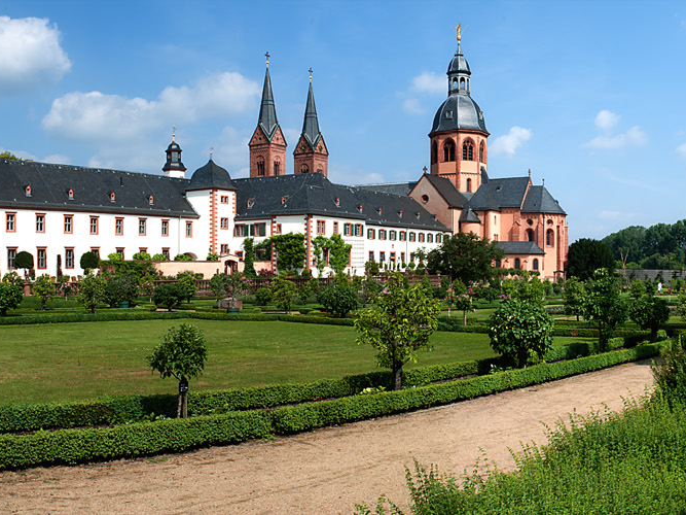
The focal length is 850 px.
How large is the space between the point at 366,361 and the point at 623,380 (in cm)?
614

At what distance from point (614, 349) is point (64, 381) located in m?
17.7

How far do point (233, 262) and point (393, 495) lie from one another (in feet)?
185

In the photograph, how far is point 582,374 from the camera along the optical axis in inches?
895

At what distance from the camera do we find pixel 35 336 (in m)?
27.6

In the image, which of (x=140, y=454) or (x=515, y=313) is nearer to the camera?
(x=140, y=454)

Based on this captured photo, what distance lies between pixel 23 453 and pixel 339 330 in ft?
73.2

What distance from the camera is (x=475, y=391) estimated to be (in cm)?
1838

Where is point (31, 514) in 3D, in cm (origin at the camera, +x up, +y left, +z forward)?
(-292, 352, 915)

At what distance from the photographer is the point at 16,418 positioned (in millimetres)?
12804

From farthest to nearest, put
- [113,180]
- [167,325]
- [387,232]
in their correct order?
[387,232], [113,180], [167,325]

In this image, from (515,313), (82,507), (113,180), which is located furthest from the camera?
(113,180)

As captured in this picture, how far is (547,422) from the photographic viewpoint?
15.8 meters

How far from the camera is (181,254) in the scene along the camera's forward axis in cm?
6176

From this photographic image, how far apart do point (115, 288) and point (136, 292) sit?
312cm

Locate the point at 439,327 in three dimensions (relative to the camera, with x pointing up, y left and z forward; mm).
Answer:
(-2718, -3633, 34489)

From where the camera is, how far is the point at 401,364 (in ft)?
58.0

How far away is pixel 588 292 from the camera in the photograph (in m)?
32.2

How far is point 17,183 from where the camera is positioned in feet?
176

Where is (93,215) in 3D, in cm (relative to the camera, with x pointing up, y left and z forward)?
(295, 1747, 5739)

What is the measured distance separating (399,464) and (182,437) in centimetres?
318

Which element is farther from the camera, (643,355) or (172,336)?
(643,355)

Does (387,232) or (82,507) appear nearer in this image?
(82,507)
